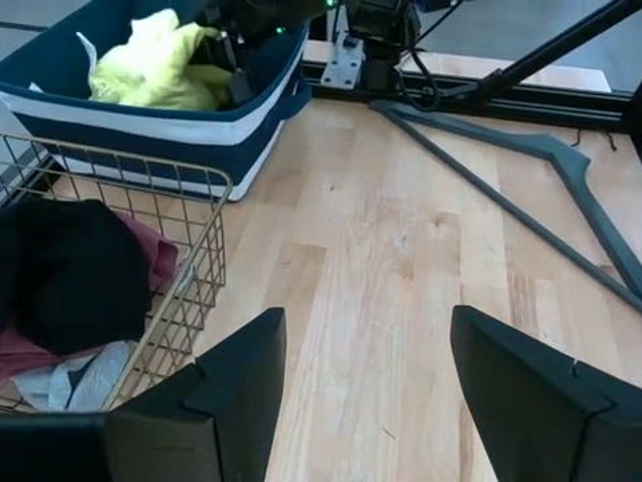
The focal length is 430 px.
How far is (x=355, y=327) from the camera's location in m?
0.400

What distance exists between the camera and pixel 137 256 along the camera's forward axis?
0.357 m

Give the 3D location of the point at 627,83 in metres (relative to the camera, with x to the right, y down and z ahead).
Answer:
(0.477, -0.244, 0.664)

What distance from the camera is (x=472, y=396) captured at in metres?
0.092

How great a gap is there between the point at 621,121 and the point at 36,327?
0.716 m

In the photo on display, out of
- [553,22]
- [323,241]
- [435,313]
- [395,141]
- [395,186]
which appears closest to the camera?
[435,313]

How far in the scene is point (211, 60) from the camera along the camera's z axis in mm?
454

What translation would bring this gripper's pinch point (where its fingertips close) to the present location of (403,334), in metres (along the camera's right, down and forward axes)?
(0.064, 0.065, 0.286)

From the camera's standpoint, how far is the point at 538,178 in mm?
535

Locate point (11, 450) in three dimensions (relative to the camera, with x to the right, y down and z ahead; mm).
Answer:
(-26, 18, 36)

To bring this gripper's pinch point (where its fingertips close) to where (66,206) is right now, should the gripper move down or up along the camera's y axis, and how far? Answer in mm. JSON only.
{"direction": "up", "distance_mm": 47}

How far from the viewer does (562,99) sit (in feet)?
2.048

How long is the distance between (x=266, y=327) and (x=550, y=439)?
5.5cm

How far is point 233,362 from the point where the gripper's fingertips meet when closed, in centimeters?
4.3

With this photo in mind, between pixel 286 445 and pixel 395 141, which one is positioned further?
pixel 395 141

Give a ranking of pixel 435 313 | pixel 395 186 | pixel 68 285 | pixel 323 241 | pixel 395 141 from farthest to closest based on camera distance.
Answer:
pixel 395 141, pixel 395 186, pixel 323 241, pixel 435 313, pixel 68 285

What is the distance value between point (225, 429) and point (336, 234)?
414 millimetres

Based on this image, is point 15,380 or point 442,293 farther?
point 442,293

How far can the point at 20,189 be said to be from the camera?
494 mm

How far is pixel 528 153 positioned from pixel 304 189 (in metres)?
0.301

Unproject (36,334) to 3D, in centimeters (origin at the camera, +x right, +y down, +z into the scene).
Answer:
(-20.4, 6.7, 30.9)

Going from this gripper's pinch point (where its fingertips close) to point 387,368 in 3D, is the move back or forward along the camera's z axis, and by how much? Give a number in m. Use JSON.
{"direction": "forward", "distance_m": 0.263}

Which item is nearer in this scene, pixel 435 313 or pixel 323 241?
pixel 435 313

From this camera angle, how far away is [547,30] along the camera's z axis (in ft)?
8.405

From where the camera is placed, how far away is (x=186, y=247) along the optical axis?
465 millimetres

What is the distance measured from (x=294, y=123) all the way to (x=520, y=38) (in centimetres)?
245.1

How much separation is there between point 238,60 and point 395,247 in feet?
0.817
